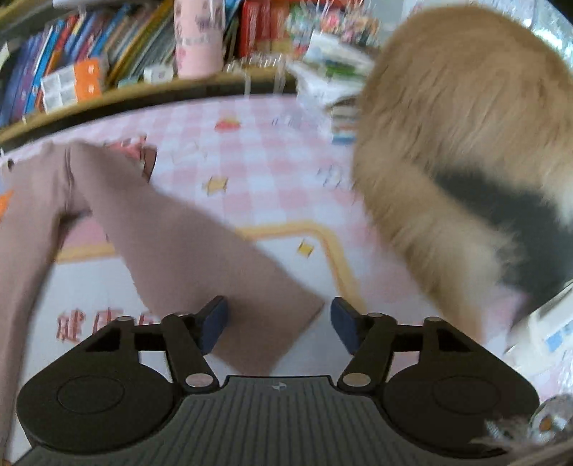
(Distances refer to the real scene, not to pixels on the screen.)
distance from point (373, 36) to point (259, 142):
14 in
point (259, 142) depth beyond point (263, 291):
5 in
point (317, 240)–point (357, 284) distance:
2 in
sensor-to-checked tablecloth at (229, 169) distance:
11 in
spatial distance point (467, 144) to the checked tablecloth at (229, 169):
9 in
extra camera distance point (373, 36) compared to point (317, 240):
7 in
